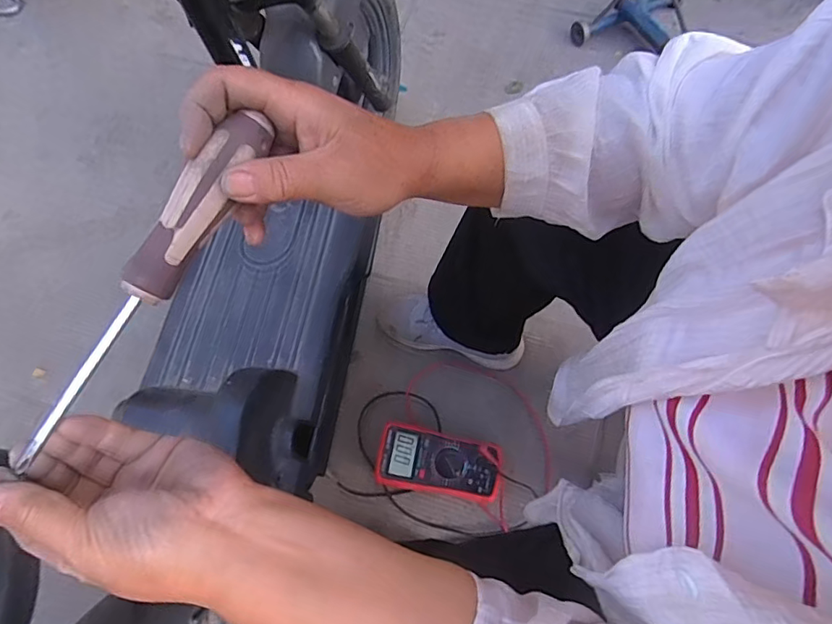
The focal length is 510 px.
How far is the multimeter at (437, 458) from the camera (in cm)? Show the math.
Edges: (377, 452), (501, 477)
Real size ≈ 20.5 cm
Size in pixels = √((501 − 377)² + (477 − 452)²) = 126 px
Depth = focal length × real size ÷ size in pixels = 510 × 20.5 ÷ 126 = 83.0 cm
